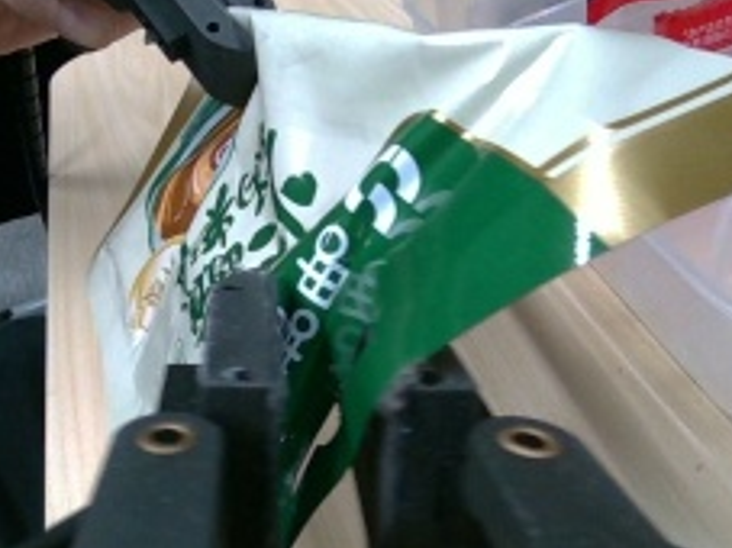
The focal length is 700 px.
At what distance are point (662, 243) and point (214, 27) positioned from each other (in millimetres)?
115

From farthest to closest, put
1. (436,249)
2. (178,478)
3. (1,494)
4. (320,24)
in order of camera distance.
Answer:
(1,494)
(320,24)
(436,249)
(178,478)

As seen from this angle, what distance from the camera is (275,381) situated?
75 mm

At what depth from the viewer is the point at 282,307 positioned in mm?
109

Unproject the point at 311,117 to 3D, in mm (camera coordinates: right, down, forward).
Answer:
(-10, -27, 122)

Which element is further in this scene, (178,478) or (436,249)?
(436,249)

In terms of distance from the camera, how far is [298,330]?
0.344 ft

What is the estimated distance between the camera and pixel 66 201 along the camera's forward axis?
1.140 ft

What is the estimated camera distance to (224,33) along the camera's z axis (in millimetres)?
153

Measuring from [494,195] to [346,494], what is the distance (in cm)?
14.0

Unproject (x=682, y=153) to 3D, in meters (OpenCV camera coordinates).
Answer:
(0.031, -0.012, 0.077)

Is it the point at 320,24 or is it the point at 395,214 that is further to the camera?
the point at 320,24

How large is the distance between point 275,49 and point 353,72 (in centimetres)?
3.4

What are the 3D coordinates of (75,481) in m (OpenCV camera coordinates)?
(-0.098, 0.071, 0.223)

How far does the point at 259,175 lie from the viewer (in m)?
0.146

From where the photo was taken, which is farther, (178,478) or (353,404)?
(353,404)

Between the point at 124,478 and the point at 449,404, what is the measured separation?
36mm

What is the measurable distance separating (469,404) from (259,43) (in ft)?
0.328

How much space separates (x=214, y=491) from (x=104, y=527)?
10mm

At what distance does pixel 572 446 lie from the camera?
2.89 inches

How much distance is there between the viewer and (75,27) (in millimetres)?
199

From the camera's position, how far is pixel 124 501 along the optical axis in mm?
58

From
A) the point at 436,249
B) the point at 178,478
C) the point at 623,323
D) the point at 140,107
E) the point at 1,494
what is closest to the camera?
the point at 178,478
